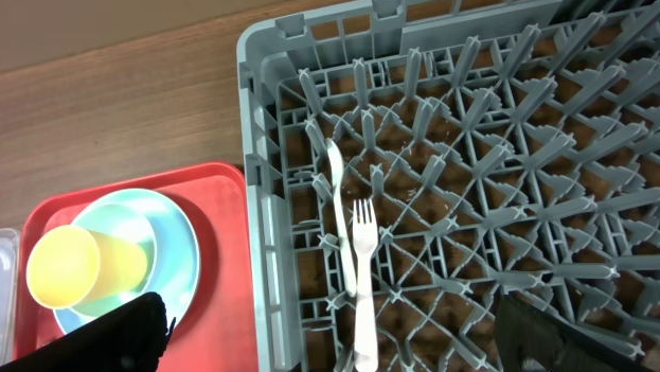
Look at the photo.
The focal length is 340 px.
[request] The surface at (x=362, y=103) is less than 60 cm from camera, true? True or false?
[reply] true
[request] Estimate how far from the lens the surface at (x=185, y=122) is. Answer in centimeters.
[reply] Depth: 44.1 cm.
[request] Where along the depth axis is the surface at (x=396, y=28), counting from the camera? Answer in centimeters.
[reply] It's 36.0 cm away.
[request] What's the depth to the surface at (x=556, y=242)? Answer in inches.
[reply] The depth is 12.9 in.
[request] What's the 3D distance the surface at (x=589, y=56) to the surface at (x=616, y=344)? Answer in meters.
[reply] Somewhere around 0.285 m.
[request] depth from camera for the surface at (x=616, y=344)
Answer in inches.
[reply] It's 11.6 in away.
